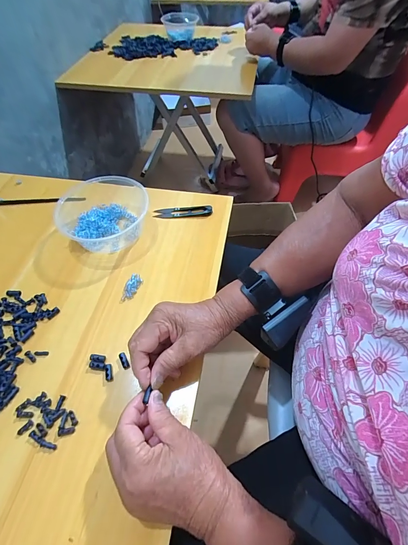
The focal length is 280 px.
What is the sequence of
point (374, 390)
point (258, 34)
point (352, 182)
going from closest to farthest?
point (374, 390) < point (352, 182) < point (258, 34)

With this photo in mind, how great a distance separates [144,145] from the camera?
4.963 feet

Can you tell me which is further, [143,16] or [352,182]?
[143,16]

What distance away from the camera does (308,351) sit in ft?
1.059

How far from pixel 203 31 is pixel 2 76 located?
73.1 centimetres

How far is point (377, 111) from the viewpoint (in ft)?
3.084

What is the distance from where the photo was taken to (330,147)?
0.963 m

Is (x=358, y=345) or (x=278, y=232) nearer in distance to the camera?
(x=358, y=345)

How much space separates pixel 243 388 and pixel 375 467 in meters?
0.621

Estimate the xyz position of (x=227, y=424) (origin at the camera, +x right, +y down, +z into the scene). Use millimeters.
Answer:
(62, 401, 744)

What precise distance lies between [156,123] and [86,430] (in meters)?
1.666

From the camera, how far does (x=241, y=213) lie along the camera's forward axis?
3.003ft

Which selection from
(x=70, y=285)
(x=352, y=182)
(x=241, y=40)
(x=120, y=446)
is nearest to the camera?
(x=120, y=446)

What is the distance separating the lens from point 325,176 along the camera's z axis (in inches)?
41.97

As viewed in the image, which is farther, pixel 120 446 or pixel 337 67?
pixel 337 67

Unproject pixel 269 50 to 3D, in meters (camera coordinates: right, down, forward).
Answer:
(0.222, -0.757, 0.960)

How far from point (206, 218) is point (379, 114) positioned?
2.825 ft

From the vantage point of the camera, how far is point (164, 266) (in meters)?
0.434

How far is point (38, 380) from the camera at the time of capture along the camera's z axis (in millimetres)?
340

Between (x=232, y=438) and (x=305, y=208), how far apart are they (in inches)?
36.57

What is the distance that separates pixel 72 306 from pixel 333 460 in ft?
1.189

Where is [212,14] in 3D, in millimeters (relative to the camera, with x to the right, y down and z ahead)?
(45, -1405, 1539)

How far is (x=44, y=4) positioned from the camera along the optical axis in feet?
2.575
